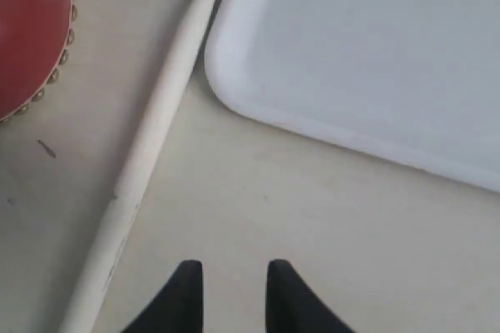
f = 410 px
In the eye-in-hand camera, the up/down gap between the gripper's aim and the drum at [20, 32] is seven centimetres up.
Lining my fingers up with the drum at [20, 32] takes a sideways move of nine centimetres left.
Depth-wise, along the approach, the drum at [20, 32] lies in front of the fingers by nine centimetres.
